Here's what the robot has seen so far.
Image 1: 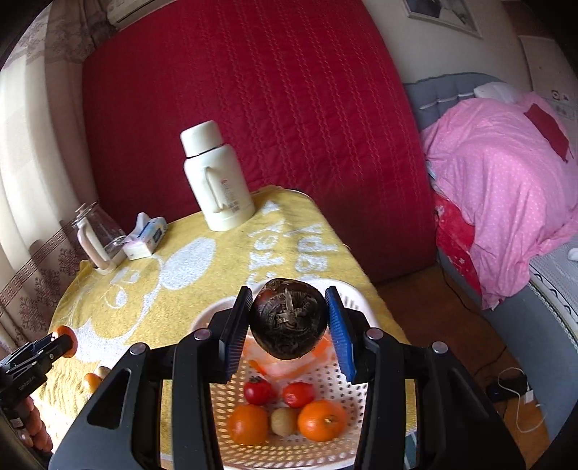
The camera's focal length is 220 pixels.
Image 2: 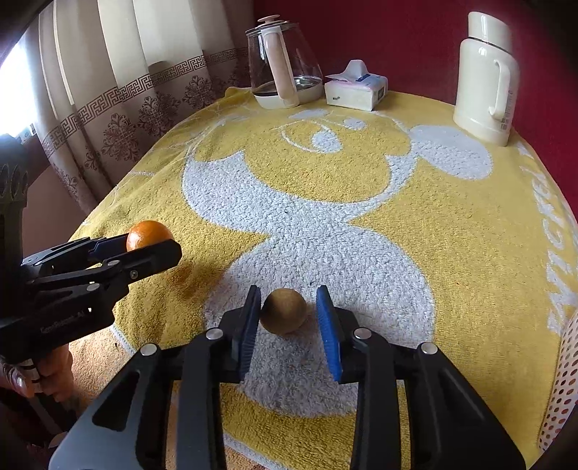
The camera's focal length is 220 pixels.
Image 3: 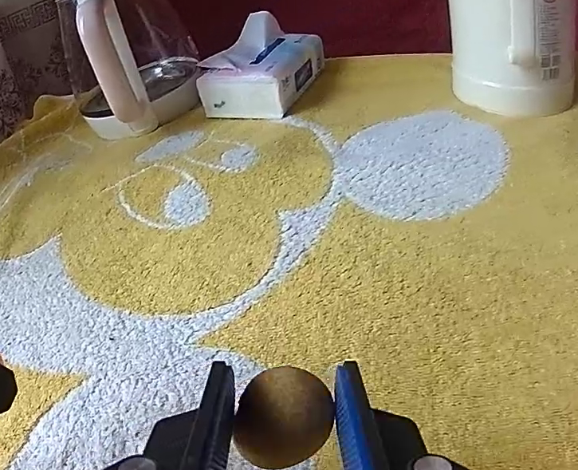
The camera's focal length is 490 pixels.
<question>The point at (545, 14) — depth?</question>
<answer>Around 0.344 meters.</answer>
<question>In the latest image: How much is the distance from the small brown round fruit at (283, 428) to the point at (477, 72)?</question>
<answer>Just about 0.399 meters.</answer>
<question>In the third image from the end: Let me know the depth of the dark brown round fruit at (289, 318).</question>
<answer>The dark brown round fruit at (289, 318) sits about 0.100 meters away.</answer>
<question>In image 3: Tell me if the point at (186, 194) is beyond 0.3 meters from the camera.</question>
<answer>yes</answer>
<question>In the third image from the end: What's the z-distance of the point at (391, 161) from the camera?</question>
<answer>Looks like 0.934 meters.</answer>
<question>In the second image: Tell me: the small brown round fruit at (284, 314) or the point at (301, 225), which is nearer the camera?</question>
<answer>It looks like the small brown round fruit at (284, 314) is nearer.</answer>
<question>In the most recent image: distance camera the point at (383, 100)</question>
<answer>It's 0.461 meters away.</answer>
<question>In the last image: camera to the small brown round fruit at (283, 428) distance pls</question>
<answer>I'd estimate 0.112 meters.</answer>
